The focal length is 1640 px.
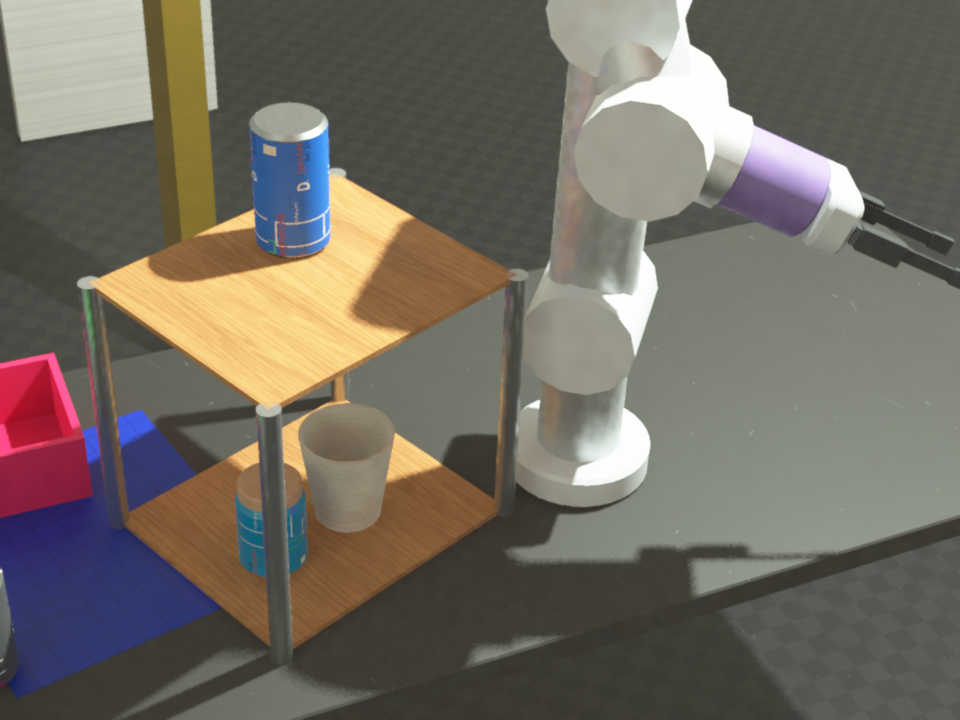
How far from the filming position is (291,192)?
1391mm

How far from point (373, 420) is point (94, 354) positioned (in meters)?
0.272

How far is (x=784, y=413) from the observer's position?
1.727 metres

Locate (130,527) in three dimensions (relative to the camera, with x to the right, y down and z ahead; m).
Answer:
(-0.329, 0.157, 1.541)

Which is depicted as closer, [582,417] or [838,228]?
[838,228]

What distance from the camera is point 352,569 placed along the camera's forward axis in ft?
4.939

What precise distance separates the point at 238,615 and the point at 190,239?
1.103 ft

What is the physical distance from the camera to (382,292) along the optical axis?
4.584 feet

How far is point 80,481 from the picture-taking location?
156.8 cm

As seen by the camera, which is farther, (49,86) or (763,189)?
(49,86)

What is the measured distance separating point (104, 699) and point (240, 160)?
8.180 ft

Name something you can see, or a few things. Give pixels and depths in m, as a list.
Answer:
- can (290, 180): 1.384 m

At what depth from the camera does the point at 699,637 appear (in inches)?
101.50

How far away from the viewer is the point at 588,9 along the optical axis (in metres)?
1.304

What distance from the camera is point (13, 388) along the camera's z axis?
164.4 cm

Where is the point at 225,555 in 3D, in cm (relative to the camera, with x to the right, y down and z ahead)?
(-23.5, 18.1, 151.5)

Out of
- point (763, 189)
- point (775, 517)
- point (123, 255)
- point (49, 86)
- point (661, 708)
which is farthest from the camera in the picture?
point (49, 86)

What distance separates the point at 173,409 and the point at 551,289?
450mm
